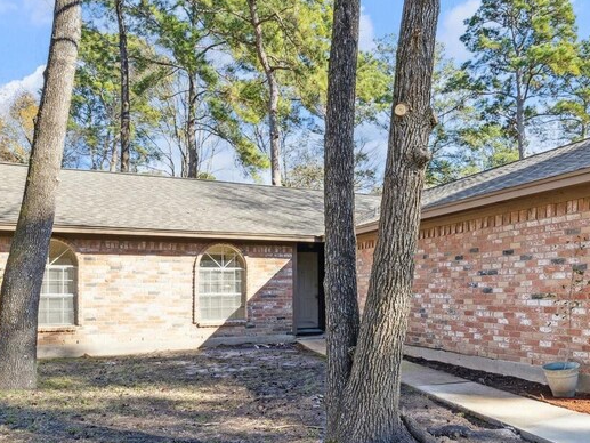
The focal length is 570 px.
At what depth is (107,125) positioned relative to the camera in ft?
81.8

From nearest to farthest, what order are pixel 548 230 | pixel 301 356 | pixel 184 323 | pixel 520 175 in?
pixel 548 230 < pixel 520 175 < pixel 301 356 < pixel 184 323

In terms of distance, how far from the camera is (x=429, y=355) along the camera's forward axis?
28.5 ft

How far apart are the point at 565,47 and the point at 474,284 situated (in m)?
17.1

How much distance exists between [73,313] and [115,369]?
265cm

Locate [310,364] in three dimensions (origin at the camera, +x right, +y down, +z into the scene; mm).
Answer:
(292, 2294, 9071)

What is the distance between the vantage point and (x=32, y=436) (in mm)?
5298

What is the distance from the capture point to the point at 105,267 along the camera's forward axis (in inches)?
460

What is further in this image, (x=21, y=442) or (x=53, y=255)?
(x=53, y=255)

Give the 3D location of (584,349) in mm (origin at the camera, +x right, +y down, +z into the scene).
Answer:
(3244, 1442, 5865)

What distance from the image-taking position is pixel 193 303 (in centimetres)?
1219

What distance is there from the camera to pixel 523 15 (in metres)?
22.3

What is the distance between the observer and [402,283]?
12.9 ft

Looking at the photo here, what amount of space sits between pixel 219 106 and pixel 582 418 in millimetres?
19696

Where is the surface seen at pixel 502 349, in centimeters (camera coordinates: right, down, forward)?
(282, 175, 729)

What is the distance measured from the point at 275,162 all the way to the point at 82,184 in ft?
25.3

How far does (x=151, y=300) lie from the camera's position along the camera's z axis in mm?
11899

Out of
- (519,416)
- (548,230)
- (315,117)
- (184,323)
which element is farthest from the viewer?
(315,117)

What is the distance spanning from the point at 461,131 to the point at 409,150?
2084cm

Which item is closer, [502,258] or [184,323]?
[502,258]

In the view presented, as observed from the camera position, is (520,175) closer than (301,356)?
Yes

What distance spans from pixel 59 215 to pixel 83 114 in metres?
14.7

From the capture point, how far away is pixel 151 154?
26504 millimetres
